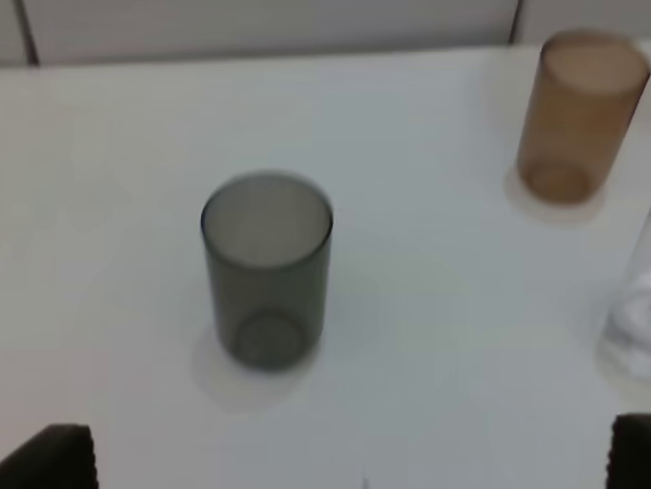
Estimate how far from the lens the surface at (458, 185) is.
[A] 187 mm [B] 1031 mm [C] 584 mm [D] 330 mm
[C] 584 mm
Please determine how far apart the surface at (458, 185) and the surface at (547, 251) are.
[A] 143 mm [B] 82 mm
[B] 82 mm
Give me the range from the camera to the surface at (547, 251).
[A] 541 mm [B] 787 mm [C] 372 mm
[A] 541 mm
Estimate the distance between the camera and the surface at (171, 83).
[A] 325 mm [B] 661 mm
[B] 661 mm
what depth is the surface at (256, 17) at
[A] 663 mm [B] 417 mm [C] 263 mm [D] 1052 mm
[A] 663 mm
